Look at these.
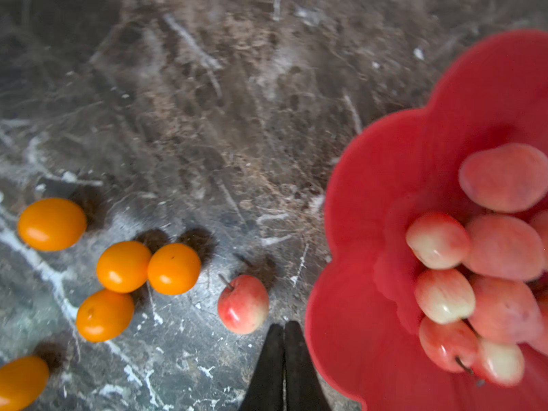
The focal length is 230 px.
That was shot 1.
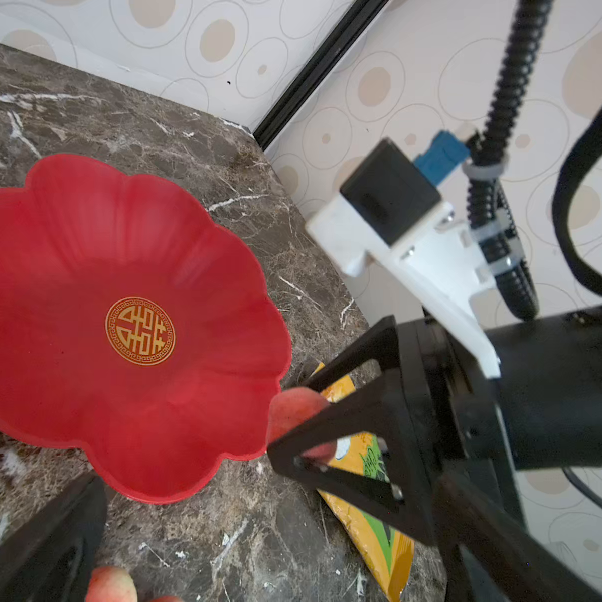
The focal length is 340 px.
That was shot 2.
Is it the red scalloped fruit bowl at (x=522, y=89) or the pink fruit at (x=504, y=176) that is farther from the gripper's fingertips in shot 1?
the red scalloped fruit bowl

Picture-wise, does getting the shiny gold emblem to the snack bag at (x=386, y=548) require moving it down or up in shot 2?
down

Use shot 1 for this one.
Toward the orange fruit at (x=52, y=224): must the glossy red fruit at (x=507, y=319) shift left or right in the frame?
left

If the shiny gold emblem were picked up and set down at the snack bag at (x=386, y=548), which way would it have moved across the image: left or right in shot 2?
right

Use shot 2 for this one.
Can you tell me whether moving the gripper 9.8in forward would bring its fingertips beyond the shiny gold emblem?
yes

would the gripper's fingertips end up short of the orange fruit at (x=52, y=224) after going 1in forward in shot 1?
yes

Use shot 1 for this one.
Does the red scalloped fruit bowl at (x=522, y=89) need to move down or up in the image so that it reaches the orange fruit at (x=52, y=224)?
down

